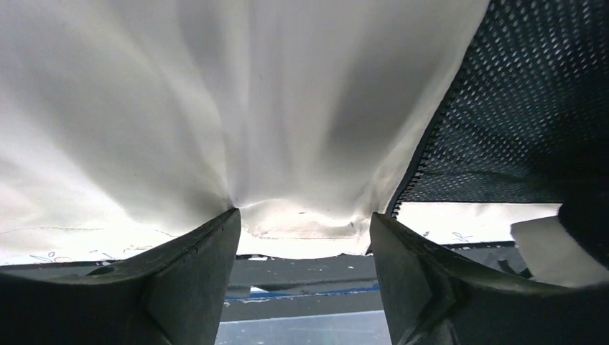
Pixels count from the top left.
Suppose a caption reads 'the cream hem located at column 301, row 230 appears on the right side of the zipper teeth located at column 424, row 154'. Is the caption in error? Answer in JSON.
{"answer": "yes"}
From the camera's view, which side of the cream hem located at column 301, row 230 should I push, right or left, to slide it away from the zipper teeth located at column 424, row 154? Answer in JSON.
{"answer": "right"}
